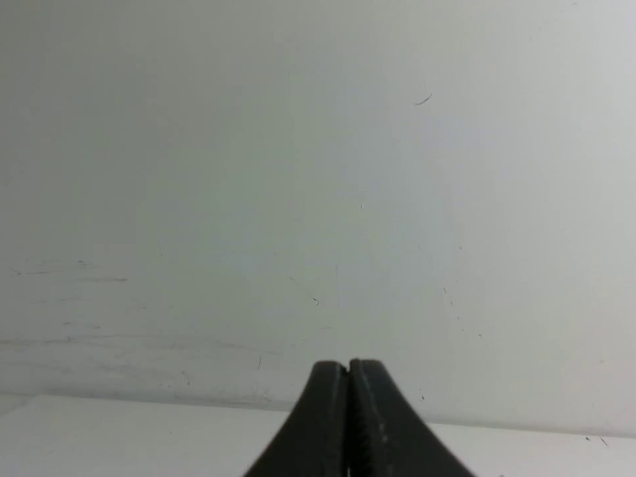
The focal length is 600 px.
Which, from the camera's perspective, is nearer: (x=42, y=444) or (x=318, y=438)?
(x=318, y=438)

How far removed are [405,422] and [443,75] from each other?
2.186ft

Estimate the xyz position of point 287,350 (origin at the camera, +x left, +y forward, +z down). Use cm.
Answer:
(4.2, 81.9, 15.4)

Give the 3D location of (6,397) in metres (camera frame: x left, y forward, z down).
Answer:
(0.465, 0.907, 0.239)

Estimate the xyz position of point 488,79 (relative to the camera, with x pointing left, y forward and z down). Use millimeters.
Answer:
(-197, 695, -184)

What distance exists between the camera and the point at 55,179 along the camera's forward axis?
828 millimetres

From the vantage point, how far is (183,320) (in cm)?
83.6

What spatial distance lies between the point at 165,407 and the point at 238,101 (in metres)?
0.424

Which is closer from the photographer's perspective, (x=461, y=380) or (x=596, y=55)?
(x=596, y=55)

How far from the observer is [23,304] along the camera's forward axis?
87.7 centimetres

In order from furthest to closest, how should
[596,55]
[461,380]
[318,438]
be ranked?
[461,380]
[596,55]
[318,438]

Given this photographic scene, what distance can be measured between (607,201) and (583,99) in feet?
0.395

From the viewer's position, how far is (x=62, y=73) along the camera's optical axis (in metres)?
0.796

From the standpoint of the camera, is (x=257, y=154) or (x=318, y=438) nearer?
(x=318, y=438)

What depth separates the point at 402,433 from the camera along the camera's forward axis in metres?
0.086

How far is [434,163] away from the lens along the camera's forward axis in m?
0.727

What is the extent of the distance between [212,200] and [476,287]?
1.171ft

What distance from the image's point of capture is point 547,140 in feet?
2.275

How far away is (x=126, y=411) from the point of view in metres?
0.821

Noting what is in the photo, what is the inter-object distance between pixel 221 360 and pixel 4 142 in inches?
16.48

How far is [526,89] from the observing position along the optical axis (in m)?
0.688

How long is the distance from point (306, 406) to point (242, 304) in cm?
73.0

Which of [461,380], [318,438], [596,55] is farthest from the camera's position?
[461,380]
